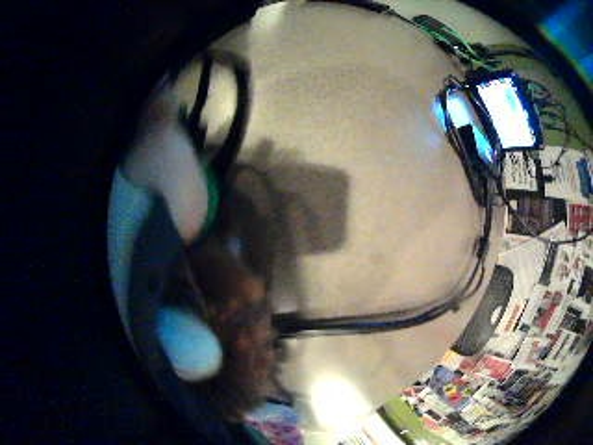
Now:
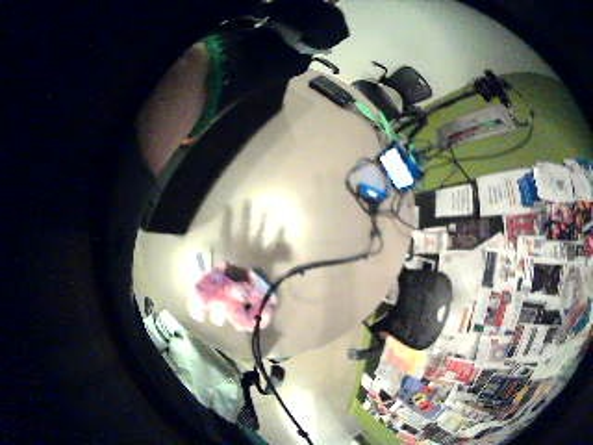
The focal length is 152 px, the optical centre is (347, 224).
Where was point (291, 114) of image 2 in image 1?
out of view
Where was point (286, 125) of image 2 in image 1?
out of view
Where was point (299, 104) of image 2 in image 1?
out of view
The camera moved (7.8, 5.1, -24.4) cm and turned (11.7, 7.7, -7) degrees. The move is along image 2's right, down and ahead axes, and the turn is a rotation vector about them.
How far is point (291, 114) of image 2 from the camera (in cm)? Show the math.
Same point in image 1: out of view, so can't triangulate
Depth by eye ≈ 30.3 cm
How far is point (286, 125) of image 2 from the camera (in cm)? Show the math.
Same point in image 1: out of view, so can't triangulate
Depth by eye ≈ 29.6 cm
